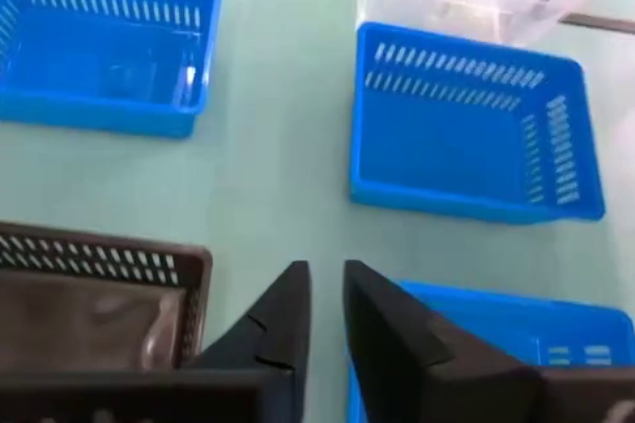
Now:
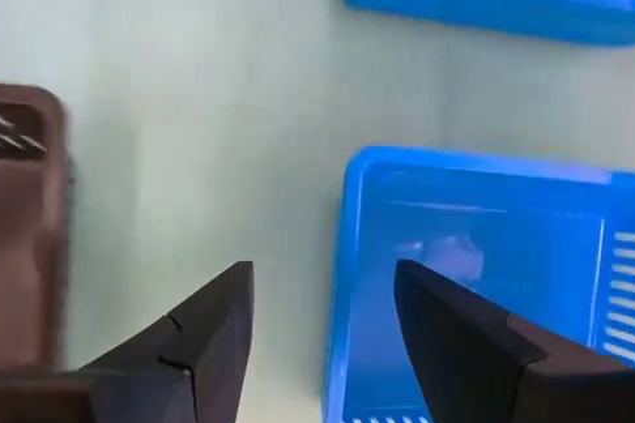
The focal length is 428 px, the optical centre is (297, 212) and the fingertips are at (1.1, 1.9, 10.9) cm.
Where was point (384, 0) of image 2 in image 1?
[375, 200]
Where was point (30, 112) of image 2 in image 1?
[195, 260]
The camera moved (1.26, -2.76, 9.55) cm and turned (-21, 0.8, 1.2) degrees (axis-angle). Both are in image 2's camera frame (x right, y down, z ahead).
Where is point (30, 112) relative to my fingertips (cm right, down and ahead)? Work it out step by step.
In image 1: (195, 260)
Lens distortion: small
Corrected for the turn = (195, 260) rotated by (21, -0.8, -1.2) degrees = (185, 103)
Parallax in x = 185 - 30 = 155 px
Pixels from centre = 185 - 297 = -112 px
Depth = (focal length · move right - pixels from centre · move ahead) / parallax = (428 · 1.26 - (-112) · 9.55) / 155 = (539.28 - (-1069.6)) / 155 = 1608.88 / 155 = 10.4 cm
Right of the camera = (x - centre x) · depth / focal length = (30 - 297) · 10.4 / 428 = -6.5 cm
Down from the camera = (y - centre y) · depth / focal length = (112 - 212) · 10.4 / 428 = -2.4 cm
From the fingertips = (right, down, depth) - fingertips = (-6.5, -2.4, 10.4) - (1.1, 1.9, 10.9) = (-7.6, -4.3, -0.5) cm
Between the fingers? no
